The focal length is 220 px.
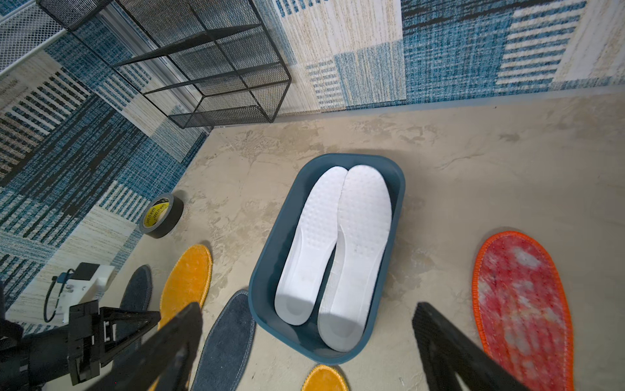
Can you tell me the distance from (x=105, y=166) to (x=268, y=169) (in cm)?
43.2

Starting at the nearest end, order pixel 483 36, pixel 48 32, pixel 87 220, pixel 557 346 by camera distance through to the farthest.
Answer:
pixel 557 346 < pixel 483 36 < pixel 48 32 < pixel 87 220

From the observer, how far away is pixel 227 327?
0.34 meters

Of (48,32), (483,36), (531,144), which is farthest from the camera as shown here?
(48,32)

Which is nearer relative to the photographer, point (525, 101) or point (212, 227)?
point (525, 101)

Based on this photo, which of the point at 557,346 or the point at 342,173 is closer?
the point at 557,346

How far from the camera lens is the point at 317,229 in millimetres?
345

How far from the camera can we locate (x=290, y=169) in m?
0.47

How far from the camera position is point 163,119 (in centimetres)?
66.4

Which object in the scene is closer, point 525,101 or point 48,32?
point 525,101

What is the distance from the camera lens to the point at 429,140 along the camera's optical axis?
371 mm

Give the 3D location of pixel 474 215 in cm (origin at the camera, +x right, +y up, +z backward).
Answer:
(21.7, -2.7, -28.6)

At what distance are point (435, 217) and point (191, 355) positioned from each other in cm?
31.2

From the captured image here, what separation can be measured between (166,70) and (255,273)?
0.62 meters

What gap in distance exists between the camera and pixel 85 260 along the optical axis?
542mm

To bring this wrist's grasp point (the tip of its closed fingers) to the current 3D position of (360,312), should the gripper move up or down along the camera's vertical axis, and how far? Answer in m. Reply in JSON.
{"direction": "down", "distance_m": 0.089}

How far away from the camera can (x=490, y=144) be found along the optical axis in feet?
1.07

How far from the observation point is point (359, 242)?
0.31 m

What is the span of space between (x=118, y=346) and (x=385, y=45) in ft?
1.97

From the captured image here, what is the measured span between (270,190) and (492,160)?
1.244 feet

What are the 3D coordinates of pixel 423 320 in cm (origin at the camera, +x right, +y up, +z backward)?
(4.7, -4.8, -9.0)

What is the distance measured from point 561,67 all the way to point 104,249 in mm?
990

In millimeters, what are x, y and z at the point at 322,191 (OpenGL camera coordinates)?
(23, 4, -365)

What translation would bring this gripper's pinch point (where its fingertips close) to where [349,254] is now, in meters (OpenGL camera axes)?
(0.058, -0.030, -0.217)

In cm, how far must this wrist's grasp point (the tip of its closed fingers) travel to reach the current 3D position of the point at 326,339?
22.0

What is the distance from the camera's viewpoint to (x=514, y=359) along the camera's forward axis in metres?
0.21

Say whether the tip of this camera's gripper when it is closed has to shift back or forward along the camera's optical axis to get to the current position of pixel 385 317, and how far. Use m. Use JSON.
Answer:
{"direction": "forward", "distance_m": 0.173}
